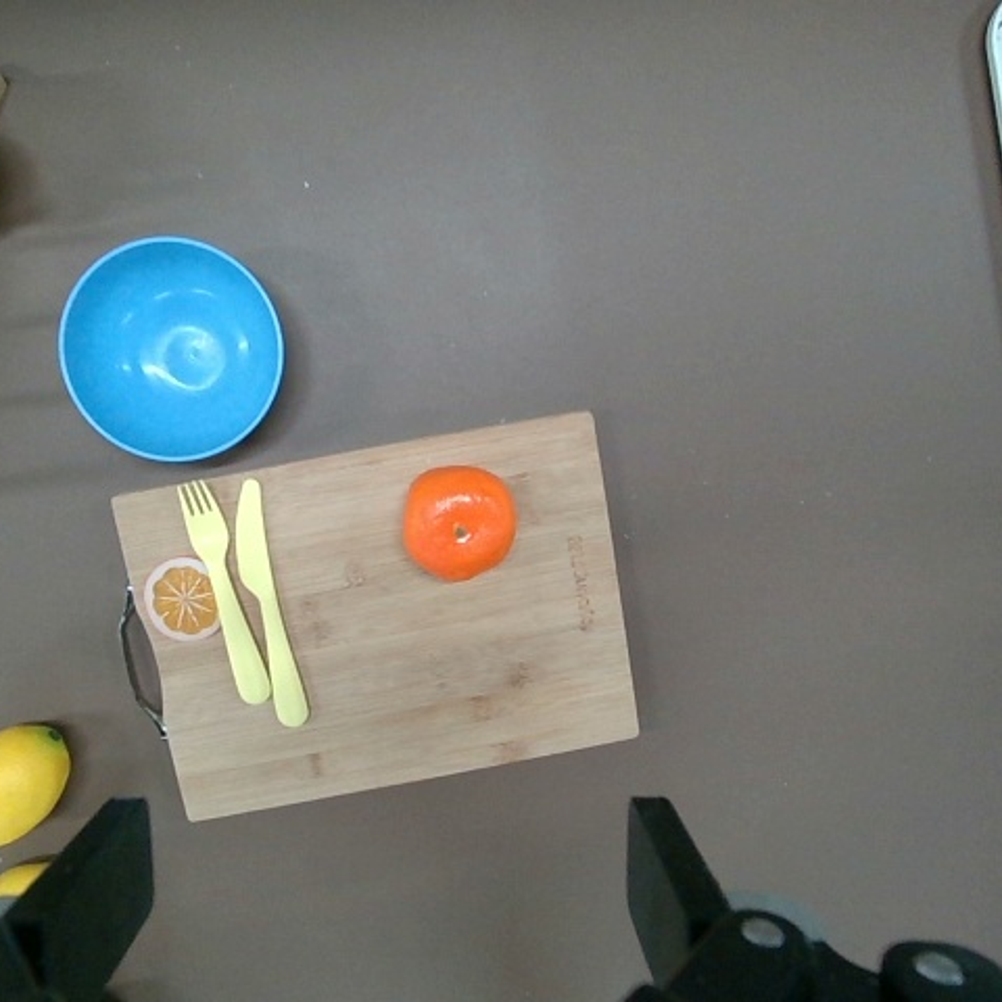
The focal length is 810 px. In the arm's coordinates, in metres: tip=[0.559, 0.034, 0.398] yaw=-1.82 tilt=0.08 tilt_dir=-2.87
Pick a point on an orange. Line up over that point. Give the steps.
Orange: pixel (462, 506)
Going straight down, the gripper lands at: (403, 520)
Gap right in the image ≈ 0.036 m
Gap up in the image ≈ 0.010 m
Image right, in the arm's axes = (cos(yaw), sin(yaw)) = (cos(-1.82), sin(-1.82)) = (-0.247, -0.969)
Image up, in the arm's axes = (-sin(yaw), cos(yaw)) = (0.969, -0.247)
Move = gap right · image right + gap up · image up = 0.036 · (-0.247, -0.969) + 0.010 · (0.969, -0.247) = (0.001, -0.037) m
New position = tip + move = (0.559, 0.034) + (0.001, -0.037) = (0.560, -0.003) m
Distance to move = √(0.001² + (-0.037)²) = 0.037 m
Lined up already (within 0.02 m)? 0.037 ≥ 0.02, so no
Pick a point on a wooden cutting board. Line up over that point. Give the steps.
Wooden cutting board: pixel (433, 677)
Going straight down, the gripper lands at: (403, 520)
Gap right in the image ≈ 0.017 m
Gap up in the image ≈ -0.119 m
Image right, in the arm's axes = (cos(yaw), sin(yaw)) = (cos(-1.82), sin(-1.82)) = (-0.247, -0.969)
Image up, in the arm's axes = (-sin(yaw), cos(yaw)) = (0.969, -0.247)
Move = gap right · image right + gap up · image up = 0.017 · (-0.247, -0.969) + (-0.119) · (0.969, -0.247) = (-0.120, 0.013) m
New position = tip + move = (0.559, 0.034) + (-0.120, 0.013) = (0.439, 0.047) m
Distance to move = √((-0.120)² + 0.013²) = 0.121 m
Lined up already (within 0.02 m)? 0.121 ≥ 0.02, so no
